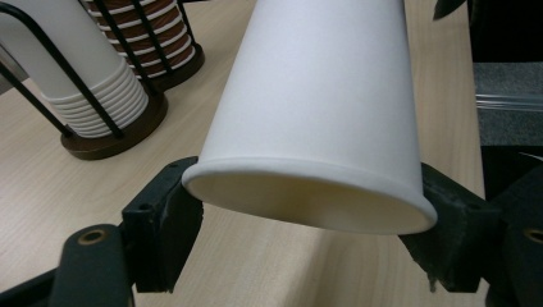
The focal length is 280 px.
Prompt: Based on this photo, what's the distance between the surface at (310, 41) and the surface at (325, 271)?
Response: approximately 0.12 metres

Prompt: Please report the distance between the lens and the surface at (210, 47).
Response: approximately 0.37 metres

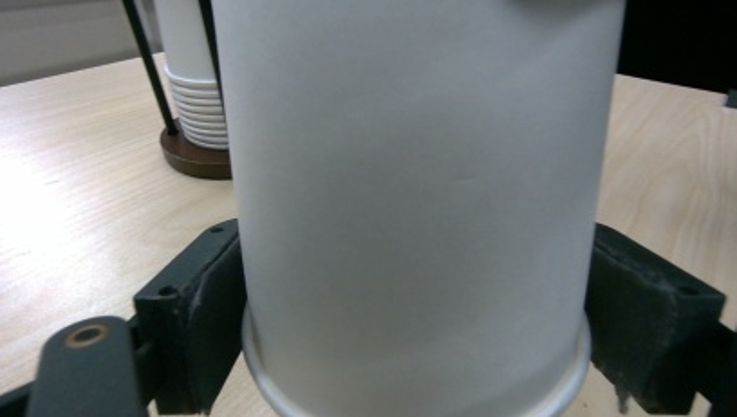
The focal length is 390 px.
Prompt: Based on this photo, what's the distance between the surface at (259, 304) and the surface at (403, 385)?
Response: approximately 0.03 metres

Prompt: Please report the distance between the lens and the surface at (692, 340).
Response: approximately 0.06 metres

